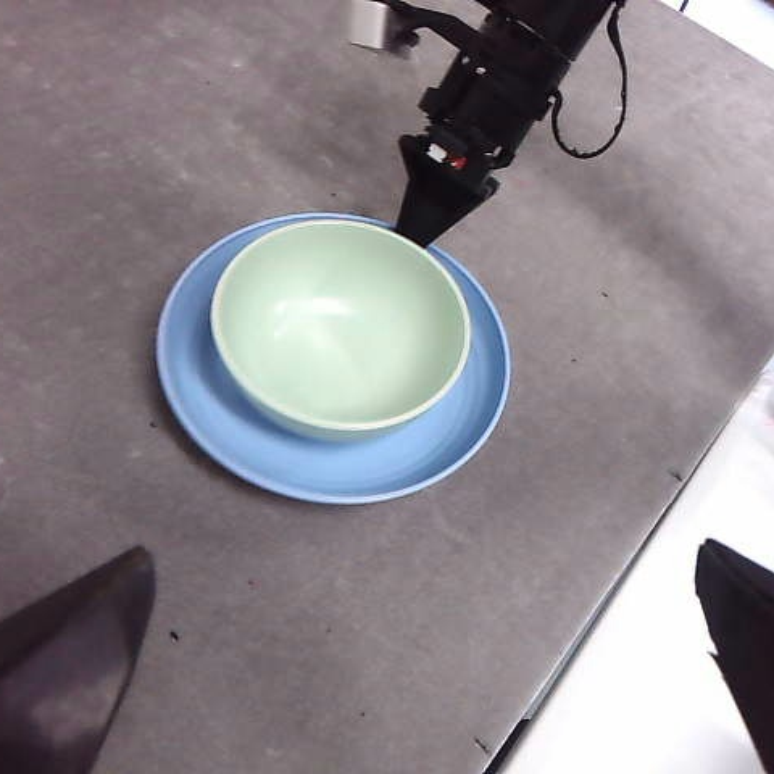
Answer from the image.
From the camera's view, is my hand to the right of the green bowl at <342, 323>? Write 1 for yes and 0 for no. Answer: 1
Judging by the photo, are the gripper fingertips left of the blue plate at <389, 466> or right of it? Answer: Right.
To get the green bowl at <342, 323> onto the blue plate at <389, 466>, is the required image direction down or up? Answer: Down.
